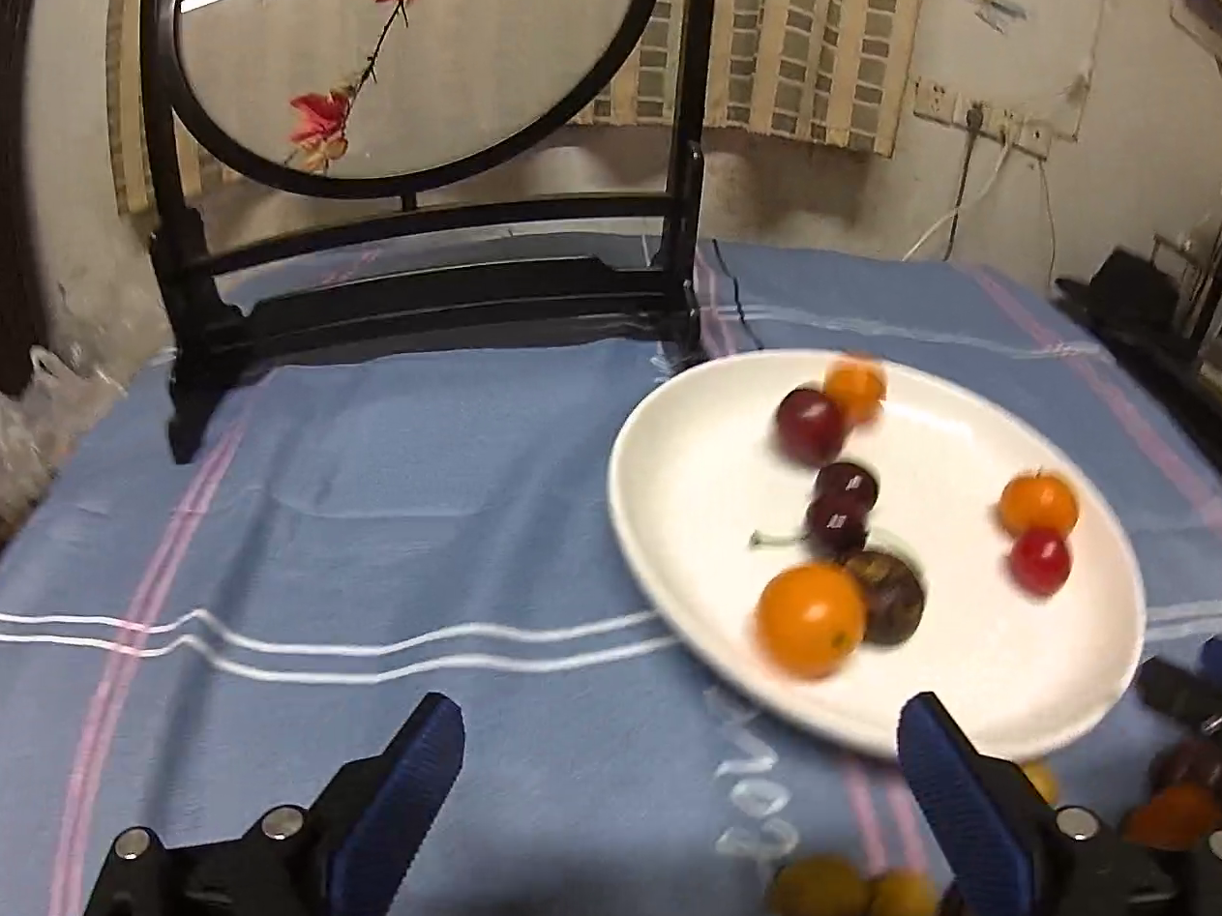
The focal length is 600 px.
> If motion from the dark plum at pixel [810, 420]'s position to the round embroidered screen at pixel [414, 293]'s position continued one more equal step, would it end up to the right or left of the round embroidered screen at pixel [414, 293]?
left
> If this photo were flipped top to bottom, would the round embroidered screen at pixel [414, 293] appear to the right or left of the dark plum at pixel [810, 420]?
left
